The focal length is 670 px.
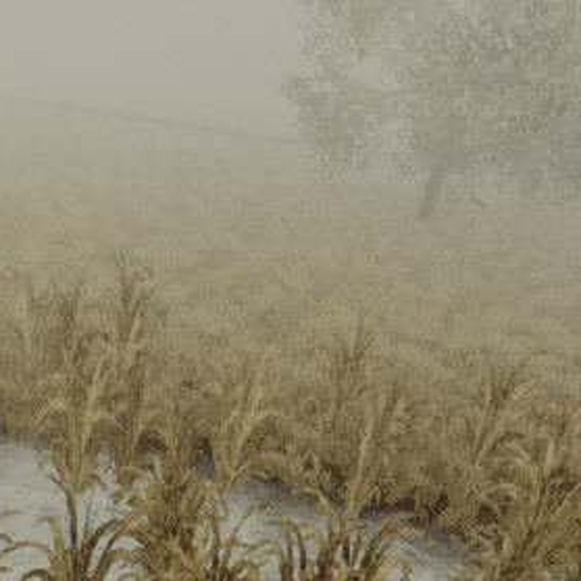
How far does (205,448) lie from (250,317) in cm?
388

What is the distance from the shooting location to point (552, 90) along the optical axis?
1509cm

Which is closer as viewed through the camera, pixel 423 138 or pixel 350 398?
pixel 350 398

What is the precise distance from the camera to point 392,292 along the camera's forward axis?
1350 cm

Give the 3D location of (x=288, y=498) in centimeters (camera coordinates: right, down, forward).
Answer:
(-4, 222, 691)

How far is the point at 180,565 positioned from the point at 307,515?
240 centimetres

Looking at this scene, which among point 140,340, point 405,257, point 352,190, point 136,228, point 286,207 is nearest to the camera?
point 140,340

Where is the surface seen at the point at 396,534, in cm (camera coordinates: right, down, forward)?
(70, 166, 449)

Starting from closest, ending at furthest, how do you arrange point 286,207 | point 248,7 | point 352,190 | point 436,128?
point 286,207 < point 436,128 < point 352,190 < point 248,7

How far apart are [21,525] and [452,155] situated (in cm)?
1748

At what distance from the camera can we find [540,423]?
6966 mm

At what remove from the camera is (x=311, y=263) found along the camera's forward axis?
14.4m

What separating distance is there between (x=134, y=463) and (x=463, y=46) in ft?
42.0

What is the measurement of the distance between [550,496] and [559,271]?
1354cm

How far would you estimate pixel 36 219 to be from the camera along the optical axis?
14.8 m

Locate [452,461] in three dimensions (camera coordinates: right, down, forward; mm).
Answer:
(1704, 1879, 7384)

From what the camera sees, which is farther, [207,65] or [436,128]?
[207,65]

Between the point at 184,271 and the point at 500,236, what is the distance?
11.4 metres

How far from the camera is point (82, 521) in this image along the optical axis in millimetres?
6019

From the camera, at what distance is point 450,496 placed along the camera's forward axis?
7327mm
